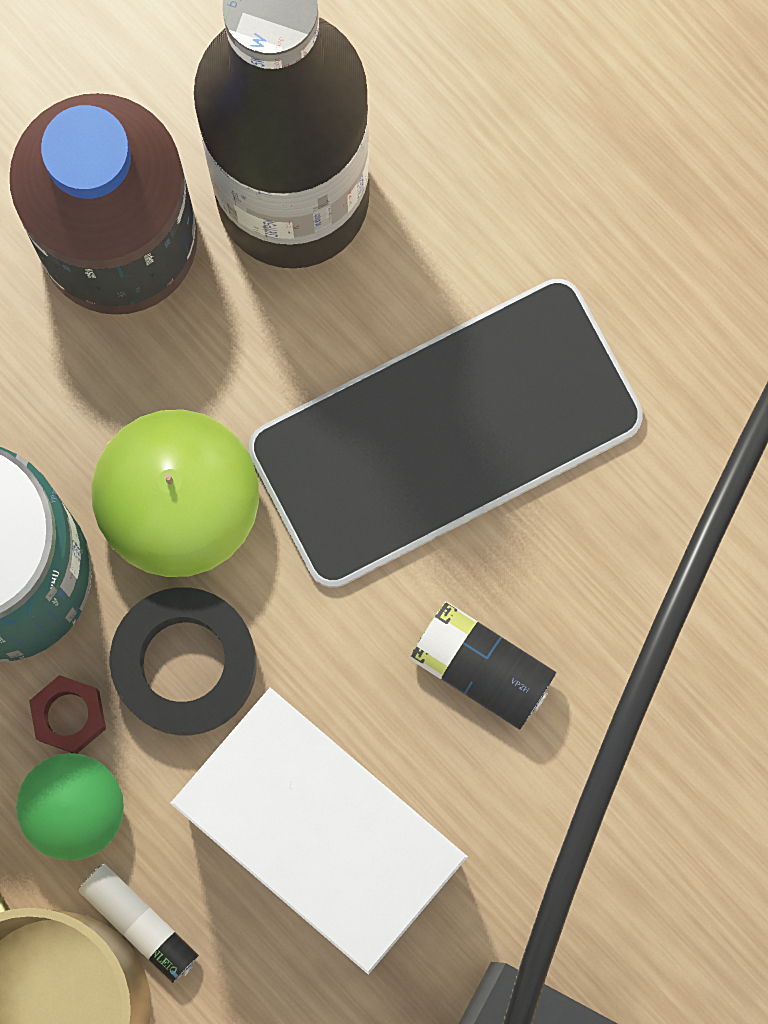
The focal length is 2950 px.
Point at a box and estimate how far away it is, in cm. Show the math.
Location: (319, 830)
Edge pixels: (220, 746), (417, 915)
Size in the image = √((417 - 220)² + (915 - 746)²) = 260 px
True size ≈ 9.0 cm
Depth = focal length · true size / size in the image = 2950 · 9.0 / 260 = 102.1 cm
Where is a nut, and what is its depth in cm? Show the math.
Location: (46, 701)
Edge pixels: (29, 701), (105, 728)
Size in the image = √((105 - 29)² + (728 - 701)²) = 81 px
True size ≈ 3.1 cm
Depth = focal length · true size / size in the image = 2950 · 3.1 / 81 = 112.9 cm
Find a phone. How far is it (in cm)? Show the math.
Location: (445, 432)
Edge pixels: (281, 516), (609, 347)
Size in the image = √((609 - 281)² + (516 - 347)²) = 369 px
True size ≈ 14.2 cm
Depth = focal length · true size / size in the image = 2950 · 14.2 / 369 = 113.5 cm
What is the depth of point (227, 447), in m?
1.092
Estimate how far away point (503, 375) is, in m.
1.137
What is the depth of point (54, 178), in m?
1.025
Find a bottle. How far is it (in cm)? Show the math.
Location: (105, 202)
Edge pixels: (29, 237), (182, 170)
Size in the image = √((182 - 29)² + (237 - 170)²) = 167 px
True size ≈ 6.0 cm
Depth = focal length · true size / size in the image = 2950 · 6.0 / 167 = 106.0 cm
